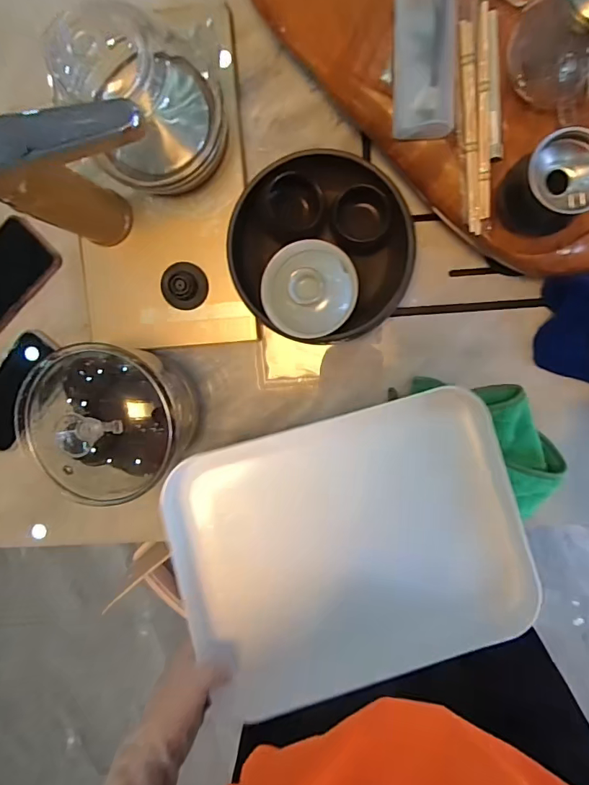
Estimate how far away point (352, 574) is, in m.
0.425
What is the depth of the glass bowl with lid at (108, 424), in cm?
48.2
